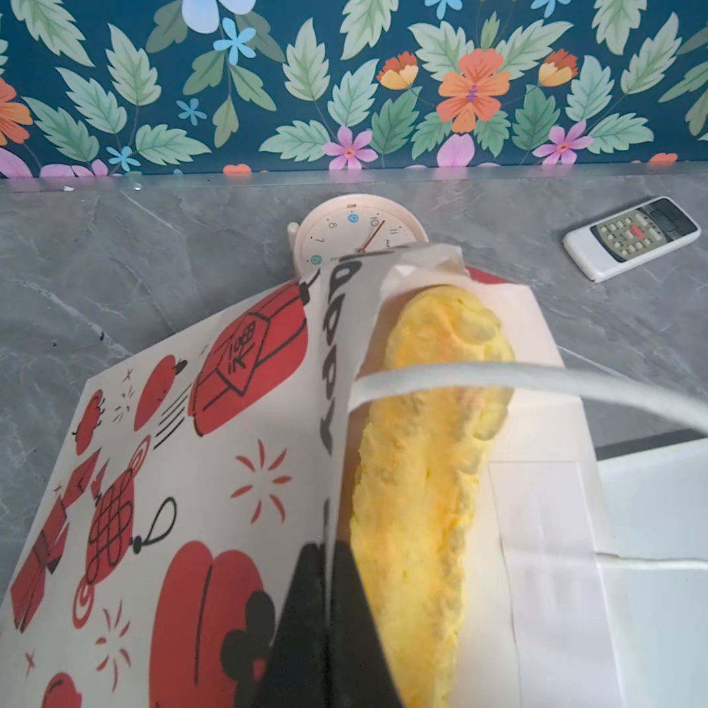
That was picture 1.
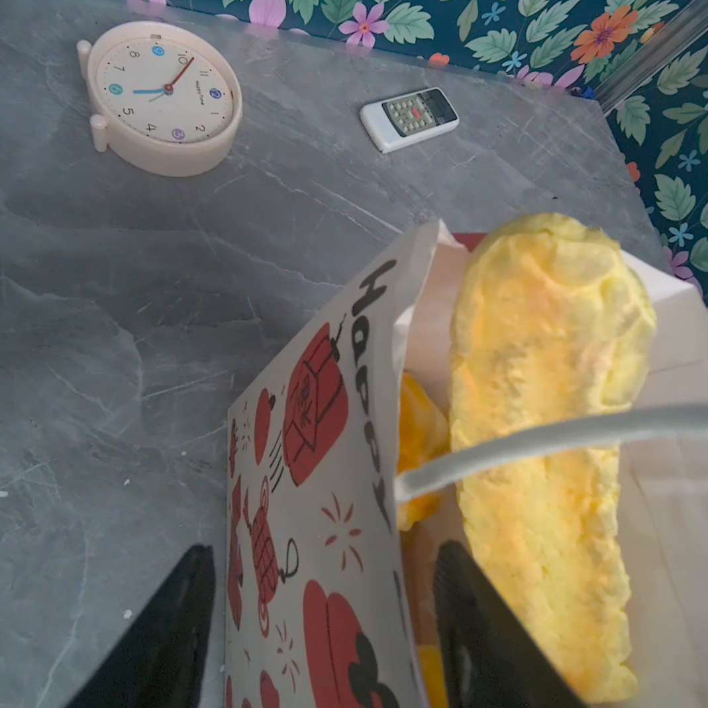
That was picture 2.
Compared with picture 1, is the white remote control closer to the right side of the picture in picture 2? no
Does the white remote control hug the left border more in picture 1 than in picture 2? no
